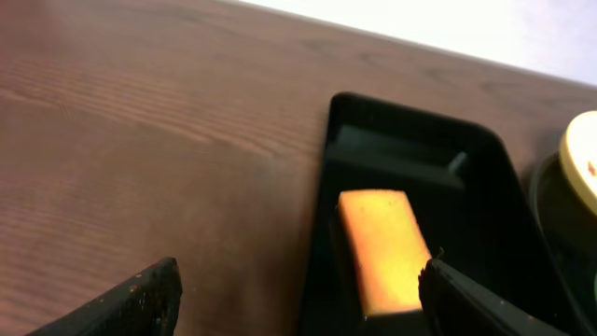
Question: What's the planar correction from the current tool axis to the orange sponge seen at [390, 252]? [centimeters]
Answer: right: 6.6 centimeters, down: 7.9 centimeters

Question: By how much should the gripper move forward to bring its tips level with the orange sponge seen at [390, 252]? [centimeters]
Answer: 10.0 centimeters

